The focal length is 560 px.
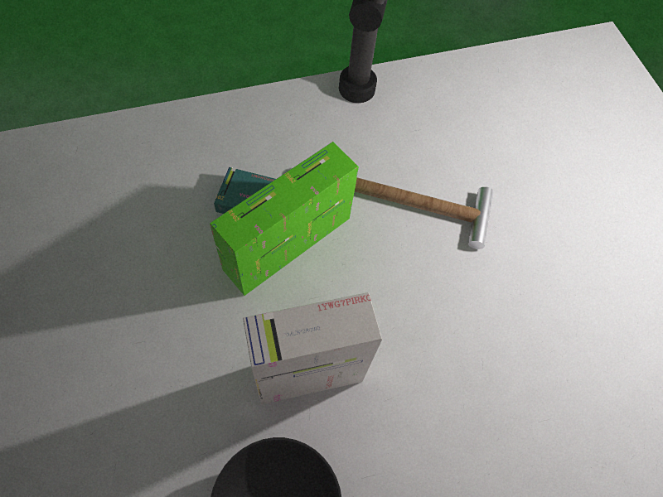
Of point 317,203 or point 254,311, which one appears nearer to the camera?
point 317,203

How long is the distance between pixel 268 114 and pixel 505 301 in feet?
1.757

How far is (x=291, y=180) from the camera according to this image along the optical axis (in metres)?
0.787

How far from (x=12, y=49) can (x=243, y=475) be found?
84.37 inches

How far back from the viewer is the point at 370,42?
94.3 cm

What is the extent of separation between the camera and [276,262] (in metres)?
0.857

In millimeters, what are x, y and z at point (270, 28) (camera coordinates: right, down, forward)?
(-254, -919, 2326)

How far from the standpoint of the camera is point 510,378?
0.836m

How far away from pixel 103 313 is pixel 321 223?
1.176ft

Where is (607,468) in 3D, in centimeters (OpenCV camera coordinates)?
(39.1, 31.1, 78.7)

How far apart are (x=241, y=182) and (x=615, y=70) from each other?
2.620ft

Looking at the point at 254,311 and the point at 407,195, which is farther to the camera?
the point at 407,195

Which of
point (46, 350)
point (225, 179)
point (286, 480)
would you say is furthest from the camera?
point (225, 179)

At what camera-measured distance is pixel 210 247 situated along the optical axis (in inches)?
35.60

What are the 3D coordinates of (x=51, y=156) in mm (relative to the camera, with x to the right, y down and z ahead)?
(-484, -160, 964)

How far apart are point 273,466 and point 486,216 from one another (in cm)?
51.7

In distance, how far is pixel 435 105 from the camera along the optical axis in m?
1.066

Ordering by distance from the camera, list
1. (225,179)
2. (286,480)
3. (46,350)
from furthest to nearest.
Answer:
1. (225,179)
2. (46,350)
3. (286,480)

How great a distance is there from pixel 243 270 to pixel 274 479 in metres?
0.287

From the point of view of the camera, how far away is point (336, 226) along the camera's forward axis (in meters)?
0.925

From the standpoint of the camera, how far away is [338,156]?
810mm

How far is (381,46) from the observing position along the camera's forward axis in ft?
7.601
